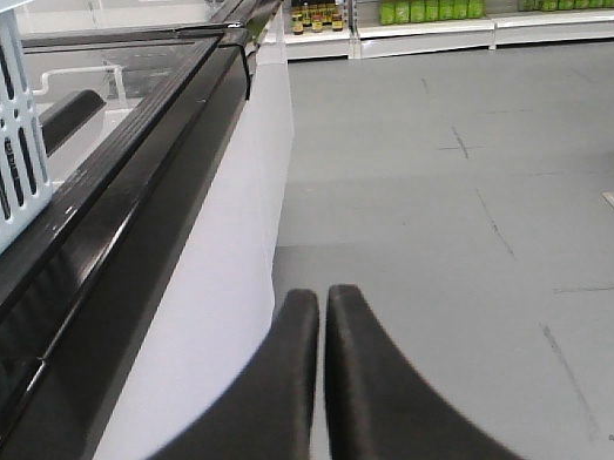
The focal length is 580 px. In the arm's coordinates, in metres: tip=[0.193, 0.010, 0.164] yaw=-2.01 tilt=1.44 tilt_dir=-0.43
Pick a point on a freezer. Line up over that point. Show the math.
Freezer: at (137, 160)
Where the gripper would land: below the image
Offset right in the image: about -0.147 m
Offset up in the image: about 0.327 m
Image right, in the arm's axes = (cos(yaw), sin(yaw)) = (cos(-2.01), sin(-2.01)) = (-0.425, -0.905)
Image up, in the arm's axes = (-sin(yaw), cos(yaw)) = (0.905, -0.425)
Move = offset right * image right + offset up * image up = -0.147 * (-0.425, -0.905) + 0.327 * (0.905, -0.425) = (0.358, -0.006) m
Goal = tip + move = (0.193, 0.010) + (0.358, -0.006) = (0.551, 0.004) m
Length of the move = sqrt(0.358^2 + (-0.006)^2) = 0.358 m
Lined up before moving (within 0.02 m)? 0.358 >= 0.02, so no
